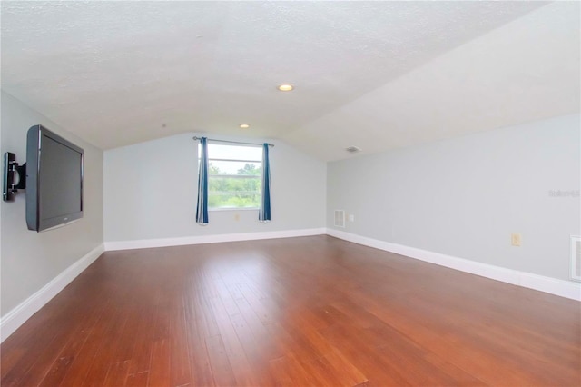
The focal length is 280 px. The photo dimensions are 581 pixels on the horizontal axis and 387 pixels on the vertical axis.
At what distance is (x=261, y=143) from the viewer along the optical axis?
560 centimetres

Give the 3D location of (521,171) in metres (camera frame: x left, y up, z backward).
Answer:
(-2.42, 0.23, -2.88)

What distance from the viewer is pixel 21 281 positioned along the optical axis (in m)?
2.07

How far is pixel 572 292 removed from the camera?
251 centimetres

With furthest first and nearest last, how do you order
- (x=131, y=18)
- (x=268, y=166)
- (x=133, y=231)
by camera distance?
(x=268, y=166)
(x=133, y=231)
(x=131, y=18)

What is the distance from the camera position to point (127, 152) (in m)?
4.65

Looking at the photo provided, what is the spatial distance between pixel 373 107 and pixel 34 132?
3051 millimetres

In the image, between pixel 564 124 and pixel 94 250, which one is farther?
pixel 94 250

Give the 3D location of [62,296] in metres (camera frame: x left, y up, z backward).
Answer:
(2.15, -0.97, -2.59)

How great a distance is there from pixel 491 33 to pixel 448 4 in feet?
1.84

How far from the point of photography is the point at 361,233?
5105 mm

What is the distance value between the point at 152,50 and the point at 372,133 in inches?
121

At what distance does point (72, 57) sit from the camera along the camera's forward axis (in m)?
1.58

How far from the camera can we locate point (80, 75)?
6.02 feet

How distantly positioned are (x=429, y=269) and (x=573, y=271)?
1290 mm

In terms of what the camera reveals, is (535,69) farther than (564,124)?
No

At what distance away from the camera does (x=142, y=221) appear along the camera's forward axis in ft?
15.5

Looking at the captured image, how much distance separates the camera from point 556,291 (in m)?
2.60

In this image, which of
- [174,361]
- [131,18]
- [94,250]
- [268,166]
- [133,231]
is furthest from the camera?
[268,166]

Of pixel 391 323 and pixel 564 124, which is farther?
pixel 564 124

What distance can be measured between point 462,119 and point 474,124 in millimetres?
169

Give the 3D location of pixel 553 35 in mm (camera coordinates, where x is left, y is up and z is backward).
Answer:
(-1665, 998, -1744)

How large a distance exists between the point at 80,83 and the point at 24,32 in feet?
2.42
